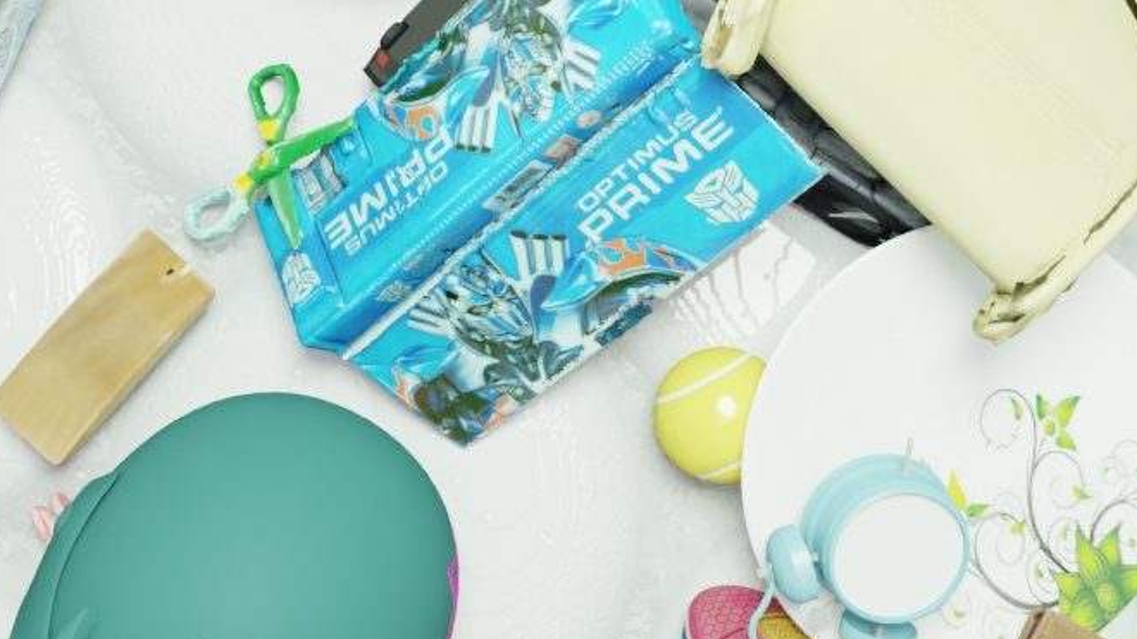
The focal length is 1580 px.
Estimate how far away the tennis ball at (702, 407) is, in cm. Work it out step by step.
Edge pixels: (732, 346), (701, 481)
Real size ≈ 6.6 cm
Size in pixels = √((732 - 701)² + (481 - 346)²) = 139 px
Distance = focal length · real size / size in pixels = 1580 · 6.6 / 139 = 75.0 cm
